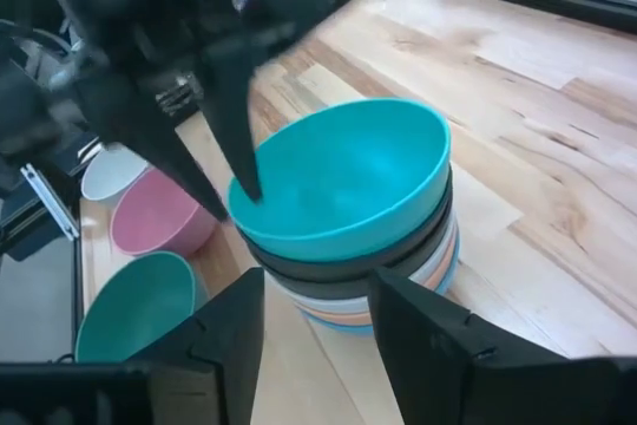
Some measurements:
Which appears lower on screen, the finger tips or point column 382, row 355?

Point column 382, row 355.

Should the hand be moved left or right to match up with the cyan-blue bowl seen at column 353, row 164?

right

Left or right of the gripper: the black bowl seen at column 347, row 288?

right

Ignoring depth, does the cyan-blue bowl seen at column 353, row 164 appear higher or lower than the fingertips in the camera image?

Higher.

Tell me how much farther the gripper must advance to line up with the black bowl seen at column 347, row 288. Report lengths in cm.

9.9

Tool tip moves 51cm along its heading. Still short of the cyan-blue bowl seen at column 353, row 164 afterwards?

Nope.

